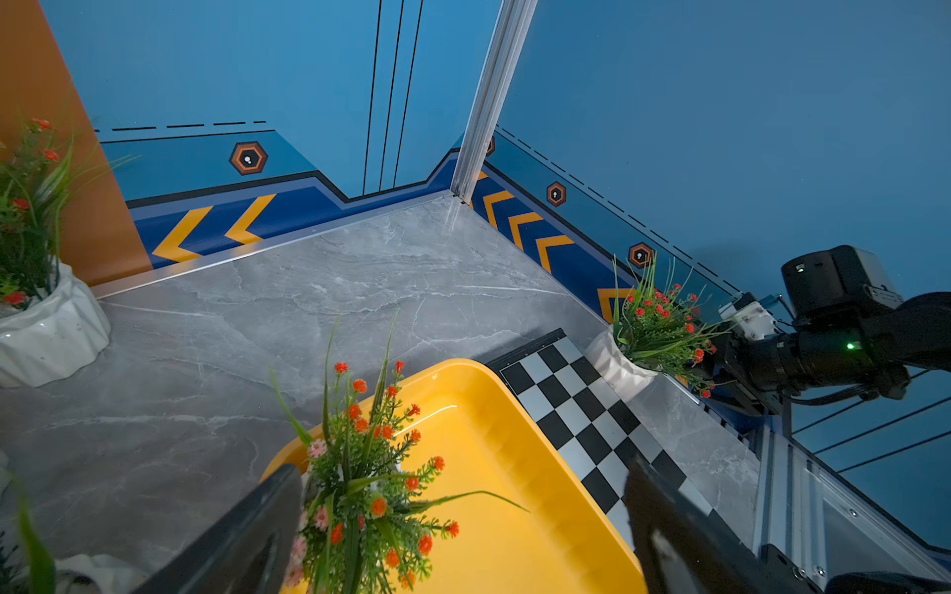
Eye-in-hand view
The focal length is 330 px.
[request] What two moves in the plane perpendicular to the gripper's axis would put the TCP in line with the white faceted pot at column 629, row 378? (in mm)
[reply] Aligning the claw with the white faceted pot at column 629, row 378 in the gripper's own frame takes 226mm right and 220mm down.
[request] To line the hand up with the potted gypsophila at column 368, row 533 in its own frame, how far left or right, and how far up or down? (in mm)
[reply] To line the gripper up with the potted gypsophila at column 368, row 533 in its own frame, it should move 54mm left and 108mm down.
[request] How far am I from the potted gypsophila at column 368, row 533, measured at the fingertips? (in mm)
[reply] The fingertips are 129mm from the potted gypsophila at column 368, row 533.
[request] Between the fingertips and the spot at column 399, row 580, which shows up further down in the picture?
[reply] In the picture, the spot at column 399, row 580 appears further down.
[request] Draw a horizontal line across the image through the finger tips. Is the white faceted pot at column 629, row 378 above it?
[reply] Yes.
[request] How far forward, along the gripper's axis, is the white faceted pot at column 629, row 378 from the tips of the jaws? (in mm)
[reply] That'd be 297mm.
